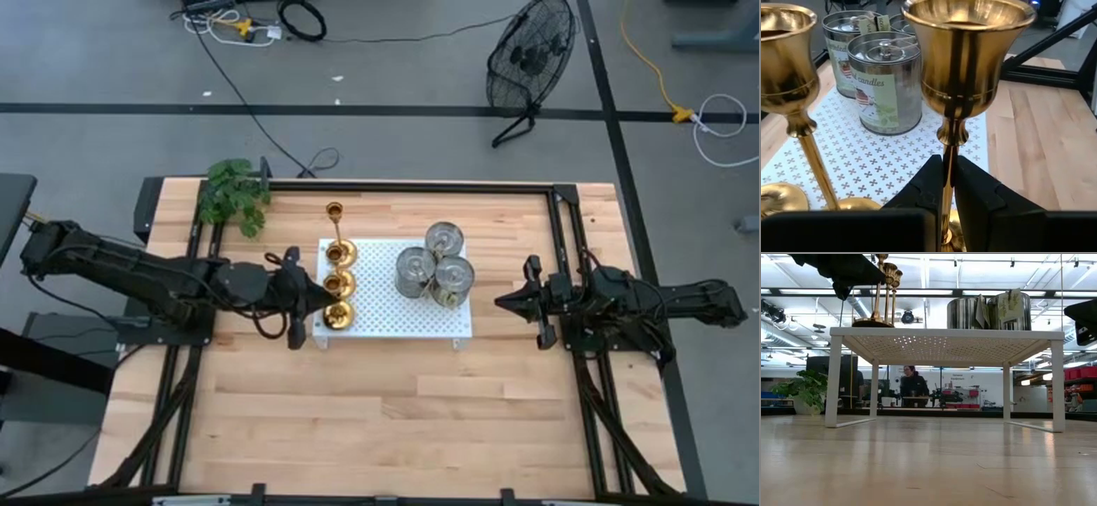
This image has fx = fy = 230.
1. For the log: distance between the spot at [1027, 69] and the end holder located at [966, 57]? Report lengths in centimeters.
65.8 cm
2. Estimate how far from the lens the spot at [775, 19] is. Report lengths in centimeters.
7.5 cm
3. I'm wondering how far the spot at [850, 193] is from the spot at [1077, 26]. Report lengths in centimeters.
59.4 cm
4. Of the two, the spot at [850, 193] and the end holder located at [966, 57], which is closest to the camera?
the end holder located at [966, 57]
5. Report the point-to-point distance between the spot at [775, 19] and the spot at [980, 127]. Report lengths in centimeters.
23.3 cm
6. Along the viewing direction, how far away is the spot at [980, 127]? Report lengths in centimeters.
27.4 cm
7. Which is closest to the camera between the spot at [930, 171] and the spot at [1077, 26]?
the spot at [930, 171]
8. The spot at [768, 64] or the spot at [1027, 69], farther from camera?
the spot at [1027, 69]
